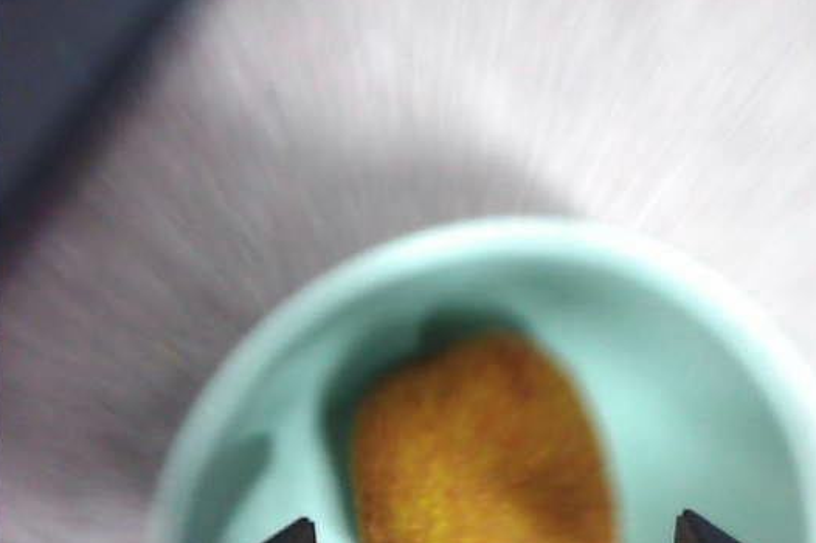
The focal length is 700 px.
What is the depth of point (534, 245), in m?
0.13
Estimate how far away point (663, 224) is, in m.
0.18
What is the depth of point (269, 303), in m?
0.17
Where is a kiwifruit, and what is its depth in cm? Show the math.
Position in the image: (484, 509)
Opposite edges: (356, 538), (608, 484)
Apparent size = sqrt((608 - 356)^2 + (538 - 484)^2) = 258 px
Physical size: about 5.2 cm
Depth = focal length * physical size / apparent size = 700 * 5.2 / 258 = 14.1 cm
